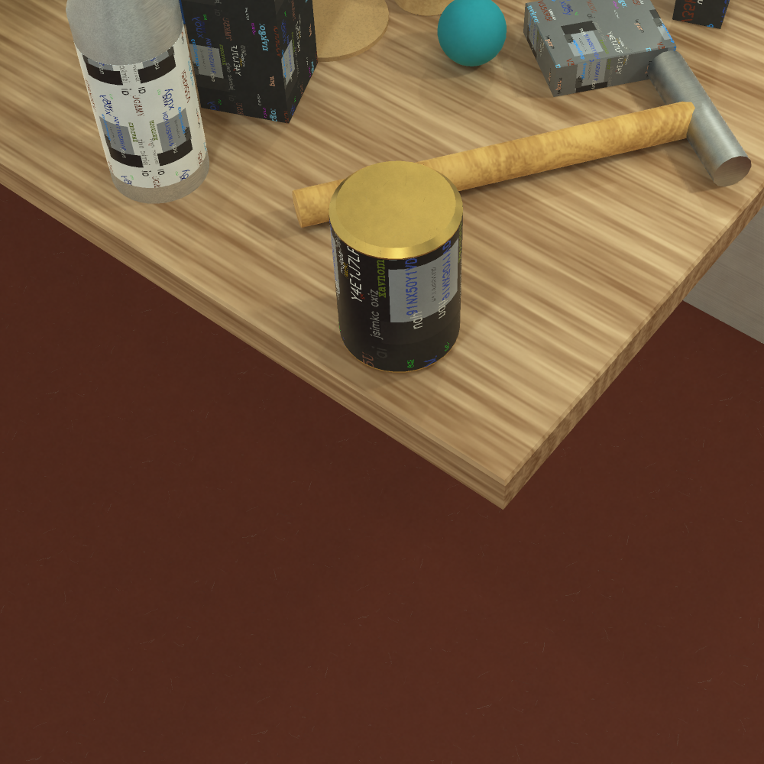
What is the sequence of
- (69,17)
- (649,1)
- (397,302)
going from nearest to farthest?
(397,302) < (69,17) < (649,1)

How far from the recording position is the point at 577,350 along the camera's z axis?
0.789 m

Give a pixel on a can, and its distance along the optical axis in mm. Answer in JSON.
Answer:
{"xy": [397, 264], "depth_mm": 700}

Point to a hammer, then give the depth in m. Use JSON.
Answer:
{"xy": [587, 142], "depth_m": 0.863}

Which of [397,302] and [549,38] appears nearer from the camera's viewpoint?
[397,302]

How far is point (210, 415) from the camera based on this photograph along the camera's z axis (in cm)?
183.8

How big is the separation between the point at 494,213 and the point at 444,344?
0.419 feet

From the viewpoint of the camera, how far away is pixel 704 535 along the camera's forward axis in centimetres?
170.1

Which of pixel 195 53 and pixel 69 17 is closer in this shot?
pixel 69 17

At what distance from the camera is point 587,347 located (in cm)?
79.0

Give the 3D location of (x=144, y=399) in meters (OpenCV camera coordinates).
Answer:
(-0.340, 0.025, 1.859)

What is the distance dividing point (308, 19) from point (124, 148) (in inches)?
6.66

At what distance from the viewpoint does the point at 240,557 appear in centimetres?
170.3

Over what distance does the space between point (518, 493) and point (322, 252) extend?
3.149 ft

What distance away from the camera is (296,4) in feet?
2.871

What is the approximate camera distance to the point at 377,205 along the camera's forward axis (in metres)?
0.714

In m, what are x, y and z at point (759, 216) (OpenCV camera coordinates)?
(0.500, -0.219, 1.721)

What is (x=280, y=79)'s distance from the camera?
0.882 metres

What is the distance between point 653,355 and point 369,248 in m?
1.245
